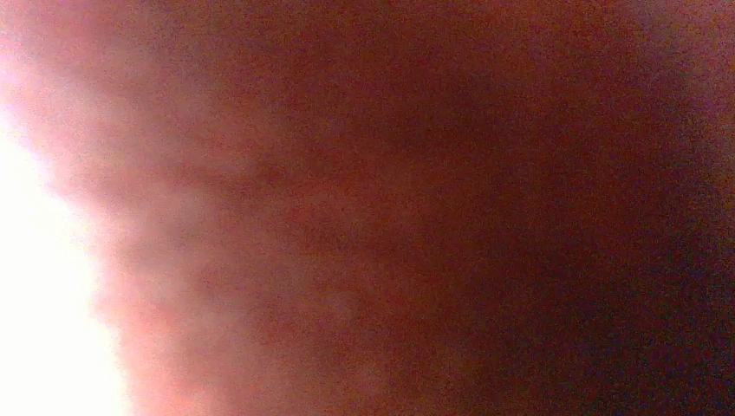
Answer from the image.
Question: Say the depth of the surface at (129, 250). (Unit: cm) Leave out the unit.
Answer: 1.8

Question: What depth would a depth sensor at the camera report for the surface at (124, 253) in cm? Leave out the unit.
Answer: 1.8

Question: Find the depth of the surface at (134, 383). (Unit: cm) Leave out the unit.
Answer: 1.9

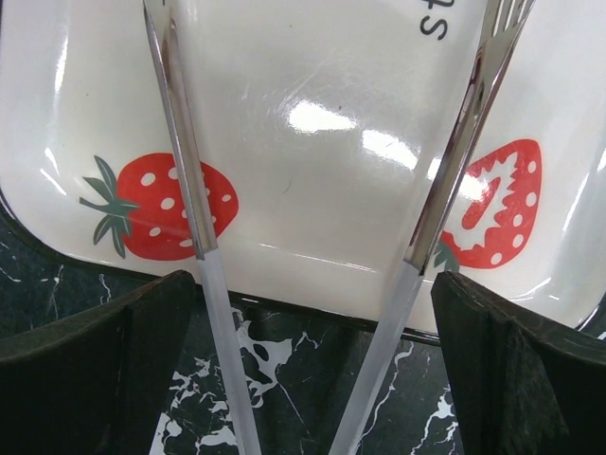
Question: Say the depth of the surface at (326, 104). (Unit: cm) Leave out the unit.
Answer: 16.9

Question: What depth would a depth sensor at the camera report for the surface at (198, 289) in cm? Leave out the unit.
Answer: 18.6

Question: Find the depth of the surface at (269, 37). (Unit: cm) Leave out the unit.
Answer: 16.6

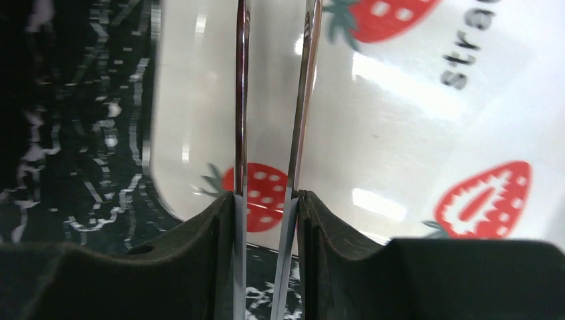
Question: Say the depth of the surface at (362, 229). (Unit: cm) Leave out the unit.
Answer: 18.6

Question: What depth would a depth sensor at the camera report for the surface at (83, 115) in cm? Leave out the unit.
Answer: 19.1

Question: Find the depth of the surface at (548, 198). (Unit: cm) Leave out the unit.
Answer: 16.3

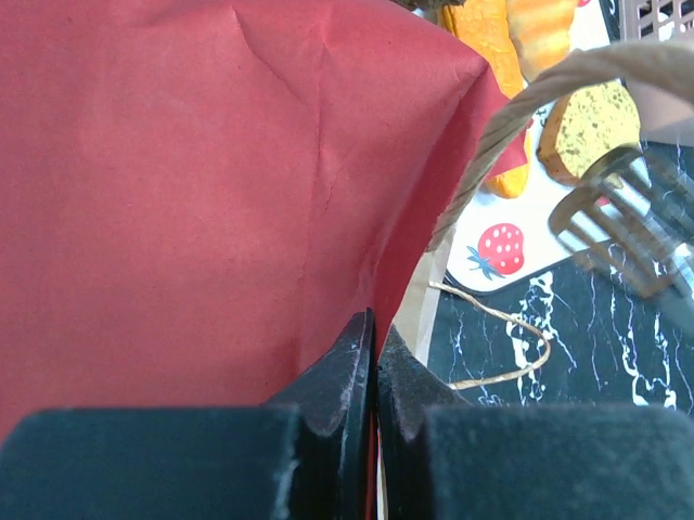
Question: Say the depth of the surface at (273, 333). (Unit: cm) Leave out the unit.
Answer: 18.0

Question: What depth would a depth sensor at the camera report for the surface at (290, 122) in cm? Leave out the unit.
Answer: 18.9

Question: Find the depth of the surface at (246, 26). (Unit: cm) Leave out the unit.
Answer: 19.2

